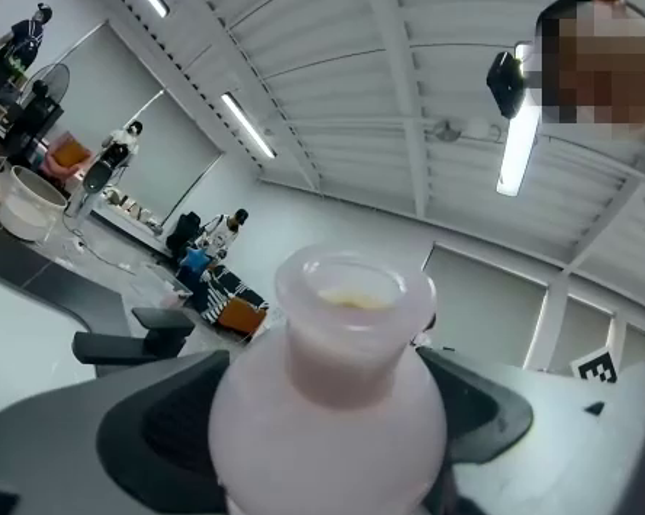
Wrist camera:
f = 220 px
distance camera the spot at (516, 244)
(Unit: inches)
82 in
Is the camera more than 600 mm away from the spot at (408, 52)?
yes
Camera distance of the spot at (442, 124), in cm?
130 cm
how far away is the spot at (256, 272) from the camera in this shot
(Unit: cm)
363 cm
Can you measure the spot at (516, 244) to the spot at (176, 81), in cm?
567 cm
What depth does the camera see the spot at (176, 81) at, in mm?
2711 mm
